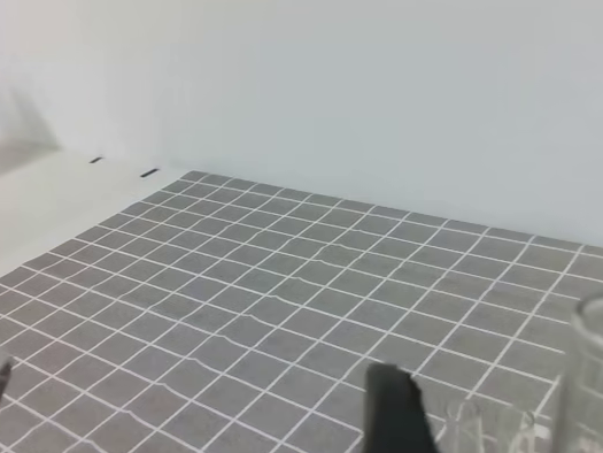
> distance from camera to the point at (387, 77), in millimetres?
759 millimetres, roughly.
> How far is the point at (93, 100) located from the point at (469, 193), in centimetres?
Around 61.8 centimetres, point to point.
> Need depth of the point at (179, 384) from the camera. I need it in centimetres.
Roughly 57.4 centimetres from the viewpoint.
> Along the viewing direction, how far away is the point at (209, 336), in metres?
0.633 metres from the camera.
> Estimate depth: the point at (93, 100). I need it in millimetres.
Roughly 1087 millimetres from the viewpoint.
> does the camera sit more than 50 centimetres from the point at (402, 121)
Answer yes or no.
yes
